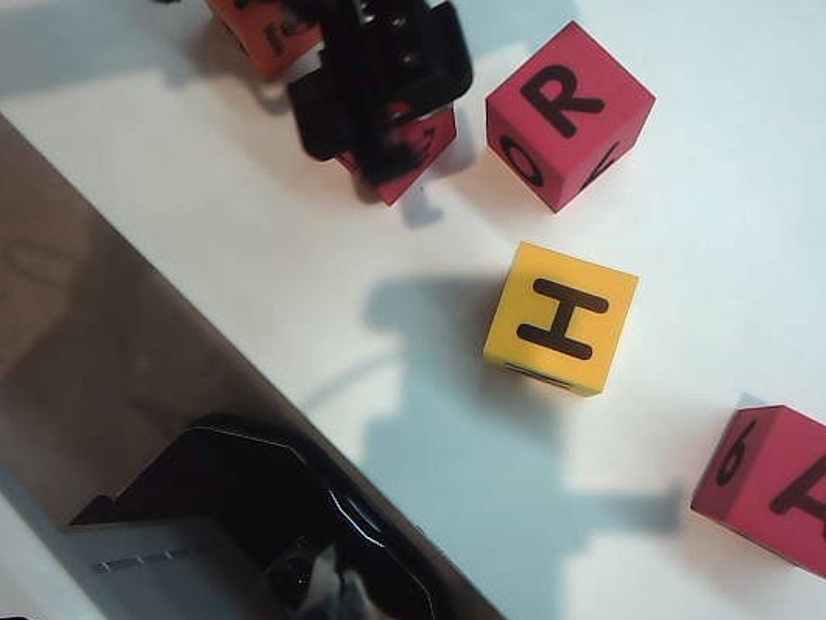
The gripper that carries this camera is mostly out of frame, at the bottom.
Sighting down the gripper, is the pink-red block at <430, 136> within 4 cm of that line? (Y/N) Y
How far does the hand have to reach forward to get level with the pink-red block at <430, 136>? Estimated 10.4 in.
